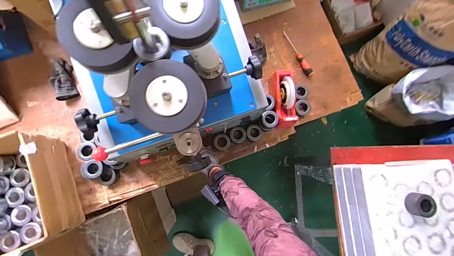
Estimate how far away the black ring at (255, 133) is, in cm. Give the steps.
Endpoints: (246, 133), (263, 133)
Real size ≈ 6.4 cm
Size in the image = 263 - 246 = 17 px
Focal length ≈ 210 px
Depth = focal length · real size / size in the image = 210 · 6.4 / 17 = 79.1 cm
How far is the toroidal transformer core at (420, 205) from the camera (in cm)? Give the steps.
Endpoints: (404, 205), (436, 205)
Real size ≈ 8.9 cm
Size in the image = 436 - 404 = 32 px
Depth = focal length · real size / size in the image = 210 · 8.9 / 32 = 58.4 cm
